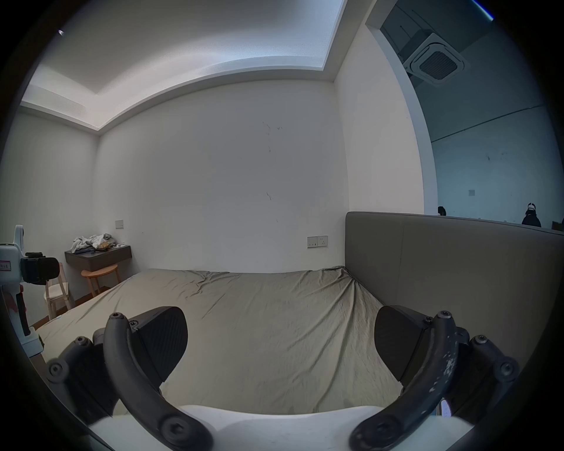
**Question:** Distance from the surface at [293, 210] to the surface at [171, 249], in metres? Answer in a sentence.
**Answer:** The distance of the surface at [171, 249] from the surface at [293, 210] is about 1.2 m.

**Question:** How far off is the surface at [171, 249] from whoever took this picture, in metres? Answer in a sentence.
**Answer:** The distance from the camera to the surface at [171, 249] is 1.4 m.

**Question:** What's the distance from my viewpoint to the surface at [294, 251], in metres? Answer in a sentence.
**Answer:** Measured from the camera, the surface at [294, 251] is 1.4 m away.

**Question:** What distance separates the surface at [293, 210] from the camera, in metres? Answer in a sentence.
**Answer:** The camera sees the surface at [293, 210] at a depth of 1.4 m.

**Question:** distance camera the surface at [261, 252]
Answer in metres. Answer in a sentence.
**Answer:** The distance from the camera to the surface at [261, 252] comes out to 1.4 m.

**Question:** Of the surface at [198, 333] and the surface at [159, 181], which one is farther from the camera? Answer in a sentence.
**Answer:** In this photo, of the surface at [159, 181] and the surface at [198, 333], the more distant one is the surface at [159, 181].

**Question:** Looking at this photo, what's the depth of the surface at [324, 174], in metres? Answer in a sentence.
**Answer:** In camera coordinates, the surface at [324, 174] has a depth of 1.3 m.

